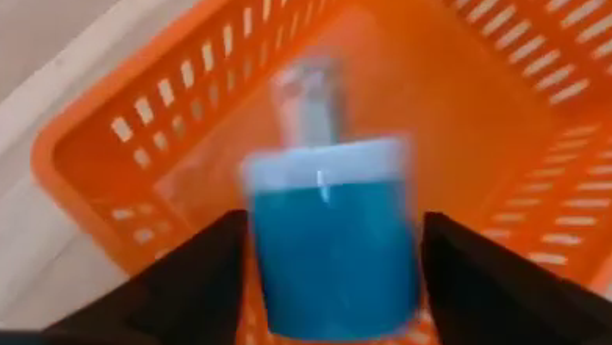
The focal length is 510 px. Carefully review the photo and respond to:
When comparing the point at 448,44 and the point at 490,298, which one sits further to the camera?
the point at 448,44

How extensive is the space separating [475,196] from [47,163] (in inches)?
5.64

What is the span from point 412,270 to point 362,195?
19 millimetres

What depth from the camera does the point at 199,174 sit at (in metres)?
0.163

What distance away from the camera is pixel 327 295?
97 millimetres

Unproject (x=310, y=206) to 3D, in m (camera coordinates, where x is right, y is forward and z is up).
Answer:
(0.001, 0.096, -0.006)

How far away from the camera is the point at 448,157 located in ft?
0.615

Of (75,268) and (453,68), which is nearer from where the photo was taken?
(75,268)

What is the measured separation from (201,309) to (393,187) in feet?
0.147

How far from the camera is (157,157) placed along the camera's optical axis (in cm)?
15.1

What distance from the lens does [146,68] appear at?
0.355 feet

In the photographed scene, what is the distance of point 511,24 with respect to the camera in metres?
0.185

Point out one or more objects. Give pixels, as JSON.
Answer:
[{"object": "orange mesh tray", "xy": [453, 61]}]

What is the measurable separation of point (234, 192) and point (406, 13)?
0.318 ft

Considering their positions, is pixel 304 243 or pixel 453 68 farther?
pixel 453 68

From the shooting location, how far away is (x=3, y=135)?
15.1 centimetres

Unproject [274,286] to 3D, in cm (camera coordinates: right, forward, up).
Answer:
(-0.6, 10.2, -2.3)

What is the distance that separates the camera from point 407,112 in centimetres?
18.7
